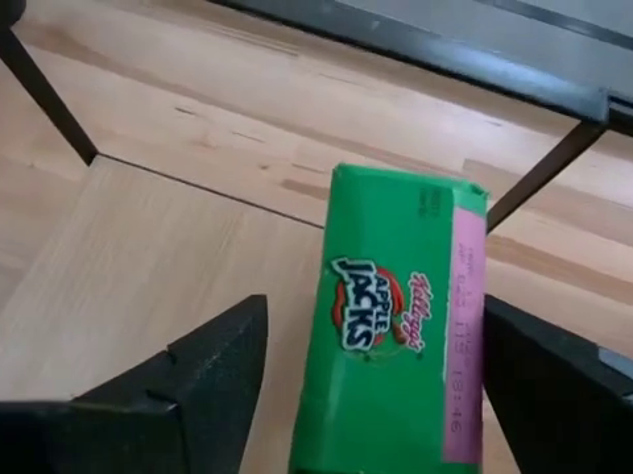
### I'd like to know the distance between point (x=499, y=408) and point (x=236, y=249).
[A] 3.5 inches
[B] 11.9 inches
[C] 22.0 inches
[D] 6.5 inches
[D]

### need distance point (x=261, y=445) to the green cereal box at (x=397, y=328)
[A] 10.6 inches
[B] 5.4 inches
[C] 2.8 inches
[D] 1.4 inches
[B]

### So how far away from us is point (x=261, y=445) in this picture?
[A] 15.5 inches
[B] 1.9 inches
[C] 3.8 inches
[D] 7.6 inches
[D]

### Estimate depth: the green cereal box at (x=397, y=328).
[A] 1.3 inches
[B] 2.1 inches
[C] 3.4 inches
[C]

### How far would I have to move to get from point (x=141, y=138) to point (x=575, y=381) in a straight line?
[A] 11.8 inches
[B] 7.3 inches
[A]

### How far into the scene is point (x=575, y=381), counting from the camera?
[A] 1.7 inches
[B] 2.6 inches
[B]

